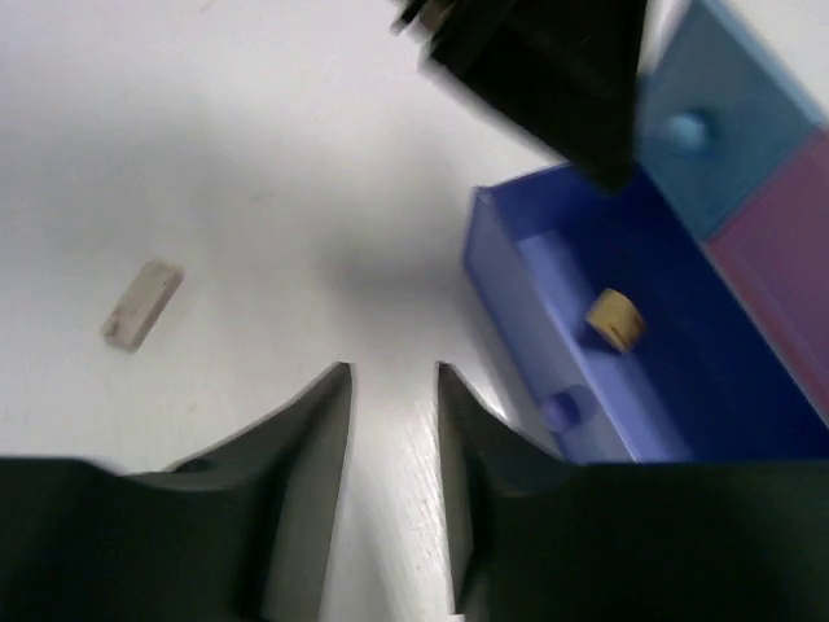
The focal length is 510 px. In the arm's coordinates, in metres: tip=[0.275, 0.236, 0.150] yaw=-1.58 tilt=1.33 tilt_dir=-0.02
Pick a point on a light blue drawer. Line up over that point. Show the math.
Light blue drawer: at (723, 115)
Going straight down, the gripper lands at: (392, 458)
Gap right in the picture ≈ 0.127 m
Gap up in the picture ≈ 0.110 m
Picture right, in the arm's axes = (cos(yaw), sin(yaw)) = (cos(-1.58), sin(-1.58)) = (-0.009, -1.000)
Picture up, in the arm's axes = (-sin(yaw), cos(yaw)) = (1.000, -0.009)
Move = gap right · picture right + gap up · picture up = 0.127 · (-0.009, -1.000) + 0.110 · (1.000, -0.009) = (0.109, -0.128) m
Goal = tip + move = (0.275, 0.236) + (0.109, -0.128) = (0.384, 0.108) m
Length of the move = √(0.109² + (-0.128)²) = 0.168 m
Already lined up (within 0.02 m)? 0.168 ≥ 0.02, so no
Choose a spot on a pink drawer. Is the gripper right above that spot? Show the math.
Pink drawer: at (770, 253)
Going straight down, the gripper lands at: (392, 458)
Gap right in the picture ≈ 0.149 m
Gap up in the picture ≈ 0.063 m
Picture right, in the arm's axes = (cos(yaw), sin(yaw)) = (cos(-1.58), sin(-1.58)) = (-0.009, -1.000)
Picture up, in the arm's axes = (-sin(yaw), cos(yaw)) = (1.000, -0.009)
Move = gap right · picture right + gap up · picture up = 0.149 · (-0.009, -1.000) + 0.063 · (1.000, -0.009) = (0.062, -0.150) m
Goal = tip + move = (0.275, 0.236) + (0.062, -0.150) = (0.337, 0.086) m
Length of the move = √(0.062² + (-0.150)²) = 0.162 m
Lined up (within 0.02 m)? 0.162 ≥ 0.02, so no
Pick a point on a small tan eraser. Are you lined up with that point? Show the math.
Small tan eraser: at (143, 303)
Going straight down, the gripper lands at: (392, 458)
Gap right in the picture ≈ -0.148 m
Gap up in the picture ≈ 0.084 m
Picture right, in the arm's axes = (cos(yaw), sin(yaw)) = (cos(-1.58), sin(-1.58)) = (-0.009, -1.000)
Picture up, in the arm's axes = (-sin(yaw), cos(yaw)) = (1.000, -0.009)
Move = gap right · picture right + gap up · picture up = -0.148 · (-0.009, -1.000) + 0.084 · (1.000, -0.009) = (0.085, 0.147) m
Goal = tip + move = (0.275, 0.236) + (0.085, 0.147) = (0.360, 0.383) m
Length of the move = √(0.085² + 0.147²) = 0.170 m
Lined up (within 0.02 m)? 0.170 ≥ 0.02, so no
